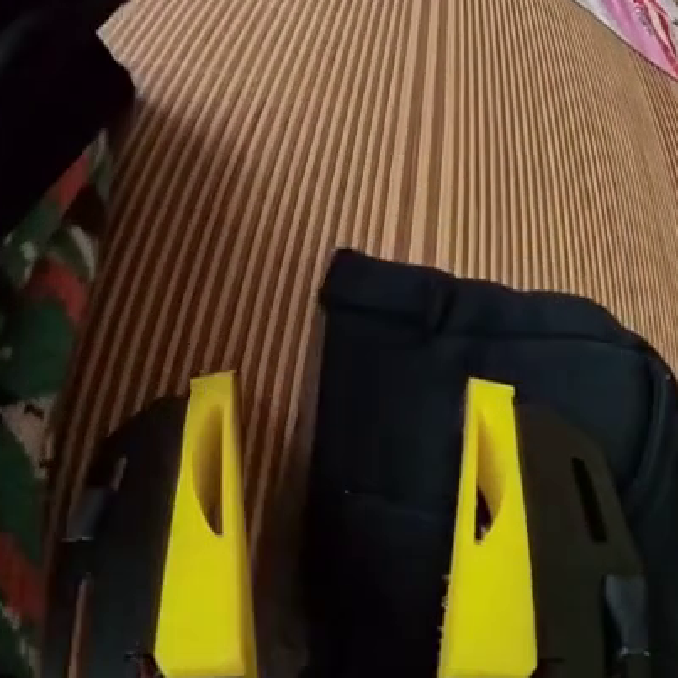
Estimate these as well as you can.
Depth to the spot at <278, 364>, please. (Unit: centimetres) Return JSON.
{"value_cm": 21.4}
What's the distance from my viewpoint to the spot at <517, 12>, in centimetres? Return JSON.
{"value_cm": 42.4}
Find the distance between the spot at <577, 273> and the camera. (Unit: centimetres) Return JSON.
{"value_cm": 31.1}
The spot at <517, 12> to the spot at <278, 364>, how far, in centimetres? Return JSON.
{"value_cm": 47.1}
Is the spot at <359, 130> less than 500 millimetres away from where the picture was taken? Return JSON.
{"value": true}
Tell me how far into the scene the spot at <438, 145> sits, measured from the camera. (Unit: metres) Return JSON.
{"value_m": 0.299}
